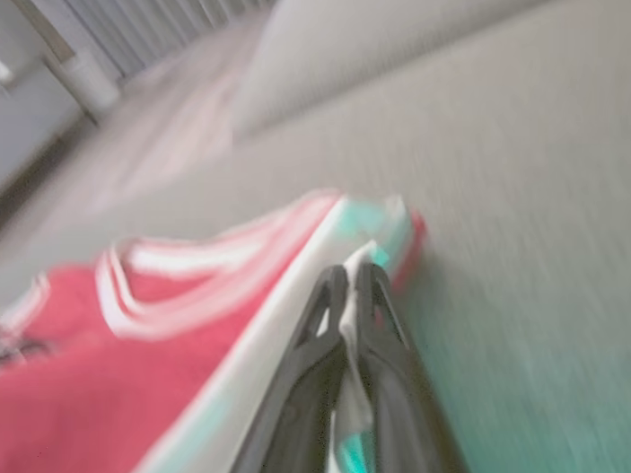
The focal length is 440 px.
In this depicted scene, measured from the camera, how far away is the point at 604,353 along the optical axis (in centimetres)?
11.2

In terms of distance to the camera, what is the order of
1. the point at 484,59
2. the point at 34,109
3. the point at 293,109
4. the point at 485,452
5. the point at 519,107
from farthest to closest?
the point at 34,109, the point at 293,109, the point at 484,59, the point at 519,107, the point at 485,452

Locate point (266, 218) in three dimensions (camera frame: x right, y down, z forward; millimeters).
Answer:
(-26, -9, 235)

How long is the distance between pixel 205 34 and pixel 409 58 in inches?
139.05

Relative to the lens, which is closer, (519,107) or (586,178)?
(586,178)

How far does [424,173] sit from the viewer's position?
0.201m

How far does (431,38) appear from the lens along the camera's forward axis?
0.458 metres

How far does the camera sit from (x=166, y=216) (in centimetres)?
31.9

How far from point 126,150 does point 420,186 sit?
2.196 m

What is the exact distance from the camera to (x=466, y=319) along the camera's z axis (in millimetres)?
139

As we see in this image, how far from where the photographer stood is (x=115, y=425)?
0.523 feet

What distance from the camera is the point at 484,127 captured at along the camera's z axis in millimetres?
206

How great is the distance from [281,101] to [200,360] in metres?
0.417

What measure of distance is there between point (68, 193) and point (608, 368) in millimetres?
2318

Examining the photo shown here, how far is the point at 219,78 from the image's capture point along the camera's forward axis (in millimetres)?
2285

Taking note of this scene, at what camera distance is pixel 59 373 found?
0.178 m

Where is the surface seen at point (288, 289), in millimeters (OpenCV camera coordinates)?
(-8, 16, 136)

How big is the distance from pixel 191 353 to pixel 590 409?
133 mm

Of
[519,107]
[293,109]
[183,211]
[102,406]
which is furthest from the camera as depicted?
[293,109]

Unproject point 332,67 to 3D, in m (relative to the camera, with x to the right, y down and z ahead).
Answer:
(0.020, -0.192, 0.507)

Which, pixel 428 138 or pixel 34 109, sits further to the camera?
pixel 34 109

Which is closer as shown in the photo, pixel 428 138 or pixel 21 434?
pixel 21 434

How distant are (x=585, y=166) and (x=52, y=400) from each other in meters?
0.219
